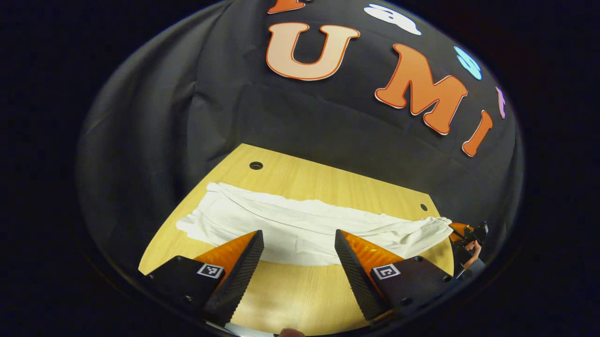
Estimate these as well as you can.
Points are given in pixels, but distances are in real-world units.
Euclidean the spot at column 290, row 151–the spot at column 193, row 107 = 0.52 metres.
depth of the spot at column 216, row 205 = 0.38 metres.
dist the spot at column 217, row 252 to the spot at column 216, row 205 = 0.35 metres.
